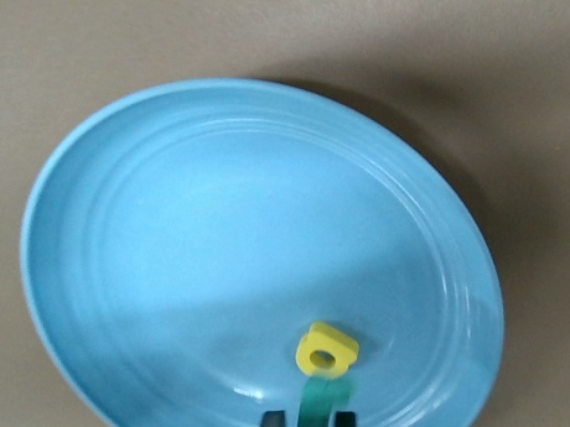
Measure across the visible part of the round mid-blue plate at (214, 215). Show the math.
Actual span ≈ 18.9 cm
Edge pixels: (24, 227), (501, 343)
Span in pixels = √((501 − 24)² + (343 − 227)²) = 491 px
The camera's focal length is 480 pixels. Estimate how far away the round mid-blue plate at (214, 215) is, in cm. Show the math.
Distance from the camera = focal length × actual span / span in pixels = 480 × 18.9 / 491 = 18.5 cm
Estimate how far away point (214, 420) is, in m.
0.24
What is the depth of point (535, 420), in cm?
22.8
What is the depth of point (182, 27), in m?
0.17
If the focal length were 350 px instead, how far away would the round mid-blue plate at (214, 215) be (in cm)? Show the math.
Distance from the camera = focal length × actual span / span in pixels = 350 × 18.9 / 491 = 13.5 cm
